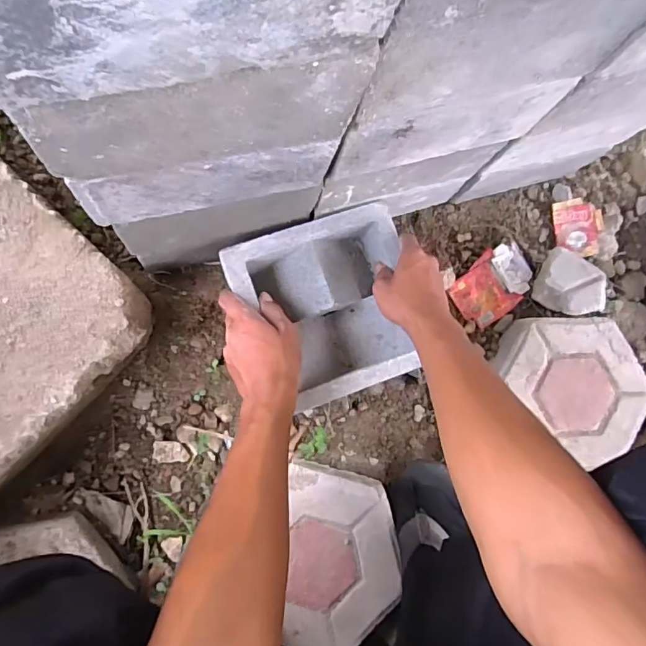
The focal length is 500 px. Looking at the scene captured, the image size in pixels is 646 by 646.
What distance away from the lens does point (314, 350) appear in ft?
1.925

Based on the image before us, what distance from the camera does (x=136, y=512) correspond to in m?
0.618

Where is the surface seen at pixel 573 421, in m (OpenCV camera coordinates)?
(0.321, 0.127, 0.640)

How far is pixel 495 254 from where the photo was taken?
68.9 cm

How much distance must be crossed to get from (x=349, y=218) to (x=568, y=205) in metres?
0.341

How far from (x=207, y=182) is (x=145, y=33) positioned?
0.613ft

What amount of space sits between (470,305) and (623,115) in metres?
0.277

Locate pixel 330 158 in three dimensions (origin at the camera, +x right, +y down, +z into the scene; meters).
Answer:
(0.006, -0.137, 0.415)

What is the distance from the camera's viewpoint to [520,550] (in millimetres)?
286

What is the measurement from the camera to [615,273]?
72.2cm

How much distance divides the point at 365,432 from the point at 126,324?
324 mm

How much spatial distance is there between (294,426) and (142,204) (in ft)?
1.142

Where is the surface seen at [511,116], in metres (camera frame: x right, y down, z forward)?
(0.163, -0.179, 0.433)

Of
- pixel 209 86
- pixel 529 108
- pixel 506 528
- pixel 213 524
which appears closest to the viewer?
pixel 209 86

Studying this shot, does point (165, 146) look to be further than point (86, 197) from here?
No

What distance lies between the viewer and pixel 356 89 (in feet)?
1.020

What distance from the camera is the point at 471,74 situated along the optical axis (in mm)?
354

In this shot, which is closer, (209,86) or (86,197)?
(209,86)

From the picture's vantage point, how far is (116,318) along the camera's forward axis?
1.763ft

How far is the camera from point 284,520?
1.276ft

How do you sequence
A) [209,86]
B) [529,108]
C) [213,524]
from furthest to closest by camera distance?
[529,108] → [213,524] → [209,86]

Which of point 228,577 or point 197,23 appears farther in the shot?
point 228,577

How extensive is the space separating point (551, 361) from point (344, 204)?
1.105ft
